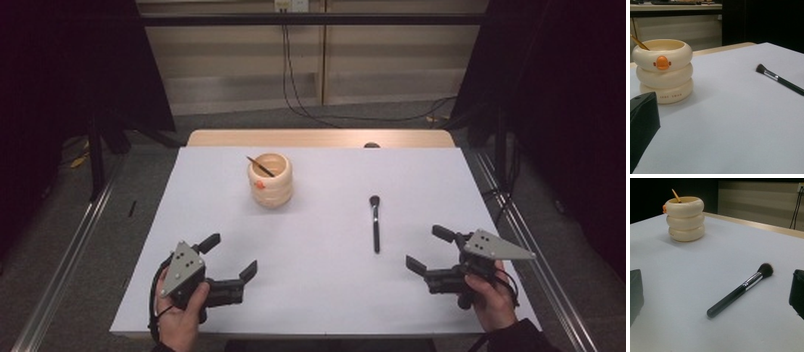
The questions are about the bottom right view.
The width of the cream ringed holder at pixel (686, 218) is 10 cm.
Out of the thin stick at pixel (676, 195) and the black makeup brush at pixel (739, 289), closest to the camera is the black makeup brush.
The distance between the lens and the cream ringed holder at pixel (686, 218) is 38 cm.
